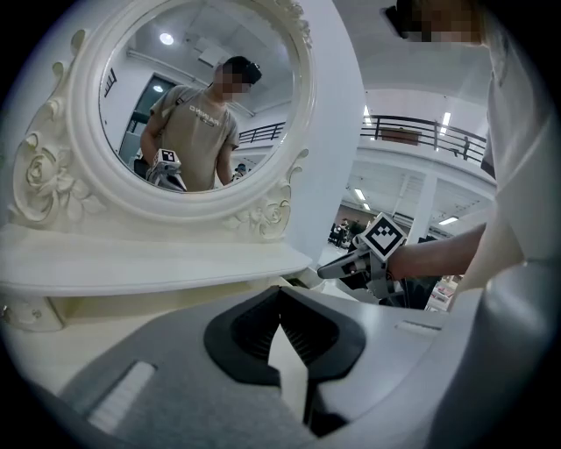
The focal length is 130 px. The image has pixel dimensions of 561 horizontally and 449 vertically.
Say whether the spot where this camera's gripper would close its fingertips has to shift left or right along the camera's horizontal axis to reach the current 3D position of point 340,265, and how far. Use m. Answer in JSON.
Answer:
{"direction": "right", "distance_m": 0.115}

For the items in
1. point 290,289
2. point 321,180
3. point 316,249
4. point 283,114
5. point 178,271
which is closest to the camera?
point 290,289

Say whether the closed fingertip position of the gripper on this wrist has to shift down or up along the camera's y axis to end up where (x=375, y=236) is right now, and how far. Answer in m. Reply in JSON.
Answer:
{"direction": "up", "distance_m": 0.027}

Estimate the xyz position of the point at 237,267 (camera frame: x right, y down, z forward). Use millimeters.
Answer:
(-81, 87, 239)

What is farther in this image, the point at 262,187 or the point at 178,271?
the point at 262,187

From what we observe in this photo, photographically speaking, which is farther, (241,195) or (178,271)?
(241,195)

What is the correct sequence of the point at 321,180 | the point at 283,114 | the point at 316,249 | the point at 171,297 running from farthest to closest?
the point at 283,114 → the point at 316,249 → the point at 321,180 → the point at 171,297

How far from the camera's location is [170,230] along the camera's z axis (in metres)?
0.210

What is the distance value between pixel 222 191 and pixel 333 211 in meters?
0.735

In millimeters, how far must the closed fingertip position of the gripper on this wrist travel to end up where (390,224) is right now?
216

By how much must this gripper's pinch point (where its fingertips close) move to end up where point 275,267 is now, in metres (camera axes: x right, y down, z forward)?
(-0.019, 0.050, 0.177)

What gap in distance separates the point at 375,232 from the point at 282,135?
1.167 feet

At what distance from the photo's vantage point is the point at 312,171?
485mm

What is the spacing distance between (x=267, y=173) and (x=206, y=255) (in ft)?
0.774

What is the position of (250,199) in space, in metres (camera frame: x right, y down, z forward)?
(-0.072, -0.053, 0.308)

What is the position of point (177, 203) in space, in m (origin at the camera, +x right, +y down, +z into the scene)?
(-0.181, -0.032, 0.197)

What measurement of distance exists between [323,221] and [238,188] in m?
0.572

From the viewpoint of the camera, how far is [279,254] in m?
0.372

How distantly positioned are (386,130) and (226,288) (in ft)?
13.005

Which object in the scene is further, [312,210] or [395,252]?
[312,210]

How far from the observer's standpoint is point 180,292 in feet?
0.706

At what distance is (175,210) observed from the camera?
0.649 ft

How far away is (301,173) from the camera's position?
431 millimetres

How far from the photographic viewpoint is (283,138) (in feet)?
1.149

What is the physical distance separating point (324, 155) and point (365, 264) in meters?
0.471

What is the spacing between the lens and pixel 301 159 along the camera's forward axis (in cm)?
39.4

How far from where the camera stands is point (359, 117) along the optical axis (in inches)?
28.48
